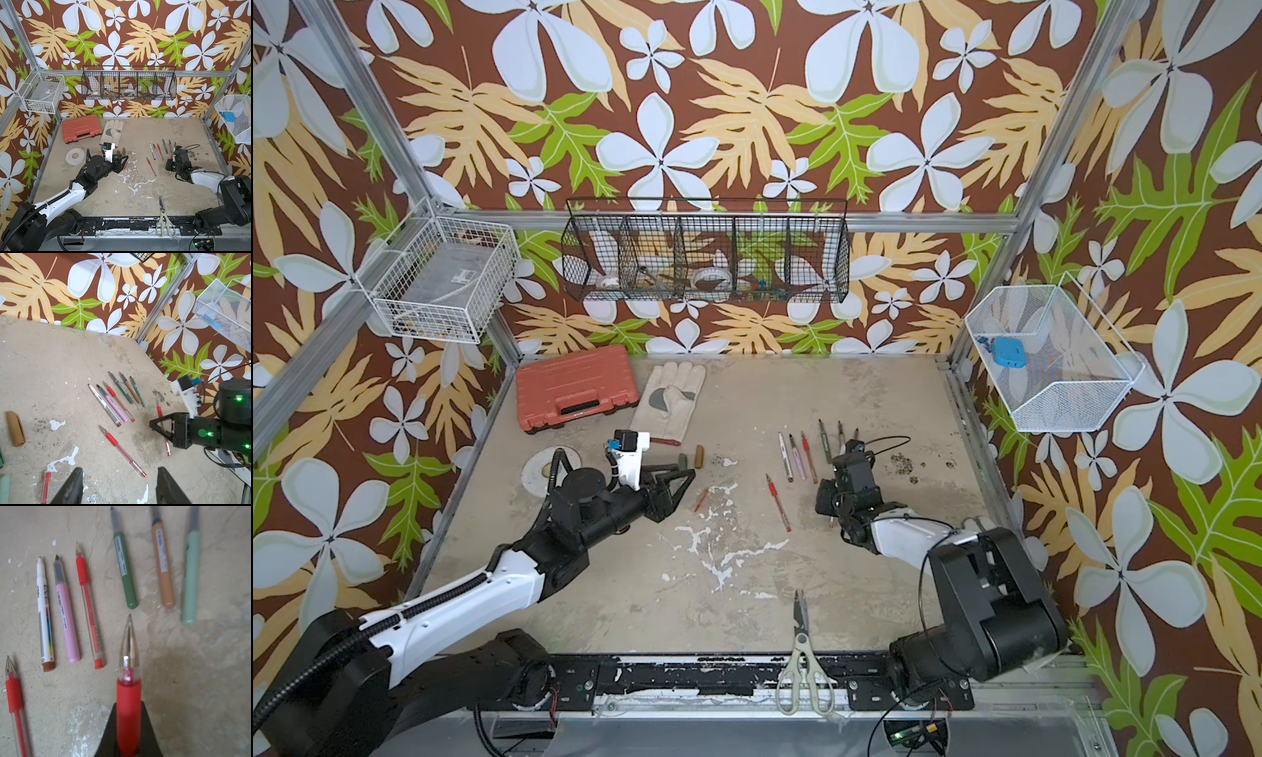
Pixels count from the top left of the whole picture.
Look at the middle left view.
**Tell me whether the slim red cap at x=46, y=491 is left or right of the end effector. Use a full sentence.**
To reach the slim red cap at x=46, y=491, the hand has to go left.

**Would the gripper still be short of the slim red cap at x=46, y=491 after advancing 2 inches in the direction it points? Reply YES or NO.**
YES

